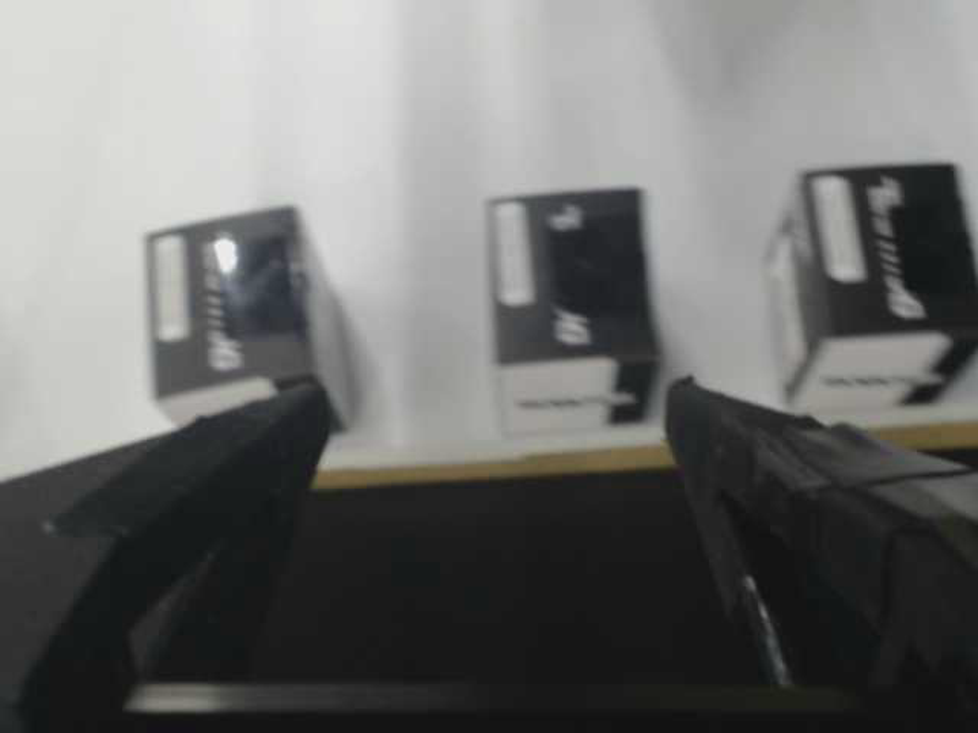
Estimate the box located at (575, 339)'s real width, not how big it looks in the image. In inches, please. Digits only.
1.8
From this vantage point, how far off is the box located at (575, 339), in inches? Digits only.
11.4
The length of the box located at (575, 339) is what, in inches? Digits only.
3.0
